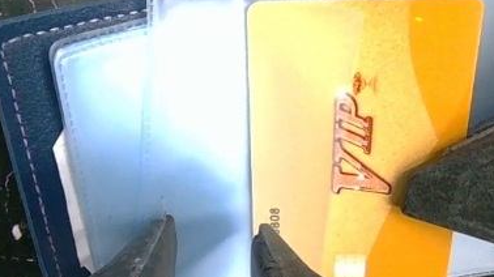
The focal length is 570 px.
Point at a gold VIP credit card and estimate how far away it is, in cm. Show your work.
Position in the image: (360, 62)
Edge pixels: (251, 149), (439, 149)
Span in the image = 439 − 251 = 188 px
True span ≈ 4.8 cm
Distance from the camera = focal length × true span ÷ span in the image = 570 × 4.8 ÷ 188 = 14.6 cm
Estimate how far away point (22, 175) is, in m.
0.13
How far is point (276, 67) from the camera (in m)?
0.14
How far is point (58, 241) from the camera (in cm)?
14.2
